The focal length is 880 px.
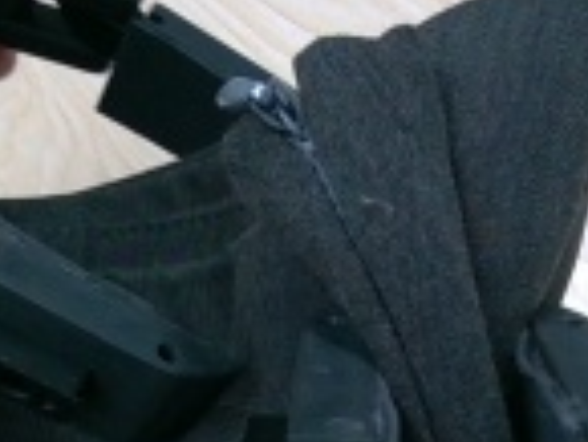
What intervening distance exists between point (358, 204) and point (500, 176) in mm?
17

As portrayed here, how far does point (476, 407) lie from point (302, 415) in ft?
0.061

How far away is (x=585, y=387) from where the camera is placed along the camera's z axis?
7.9cm

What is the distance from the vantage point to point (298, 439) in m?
0.075

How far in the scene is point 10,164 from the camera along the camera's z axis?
32.5 cm

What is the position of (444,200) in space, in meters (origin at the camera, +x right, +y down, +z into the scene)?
(0.016, -0.002, 0.095)

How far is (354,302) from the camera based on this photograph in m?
0.092

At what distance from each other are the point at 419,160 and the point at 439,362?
0.078 feet

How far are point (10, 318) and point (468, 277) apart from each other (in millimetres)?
60

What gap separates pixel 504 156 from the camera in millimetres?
101

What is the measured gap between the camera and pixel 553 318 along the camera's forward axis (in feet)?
0.311

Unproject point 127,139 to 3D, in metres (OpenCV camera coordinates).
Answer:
(-0.058, -0.028, 0.324)

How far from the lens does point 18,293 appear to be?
111 millimetres

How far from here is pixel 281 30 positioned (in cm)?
35.4

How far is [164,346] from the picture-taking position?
12.9 cm

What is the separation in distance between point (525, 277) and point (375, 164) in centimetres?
2.1

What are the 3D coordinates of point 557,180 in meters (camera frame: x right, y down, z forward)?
(0.030, -0.005, 0.099)
